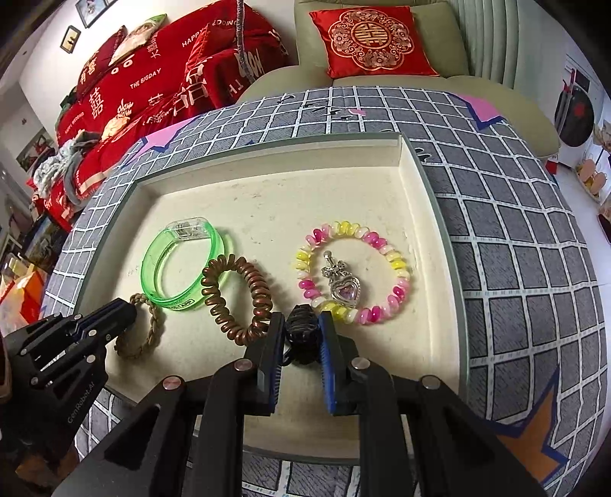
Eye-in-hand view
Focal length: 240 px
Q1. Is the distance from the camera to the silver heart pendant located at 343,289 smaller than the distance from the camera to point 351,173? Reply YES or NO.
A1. YES

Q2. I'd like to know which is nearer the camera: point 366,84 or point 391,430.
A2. point 391,430

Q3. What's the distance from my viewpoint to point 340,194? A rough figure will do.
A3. 179 mm

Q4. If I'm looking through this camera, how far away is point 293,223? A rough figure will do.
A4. 173 mm

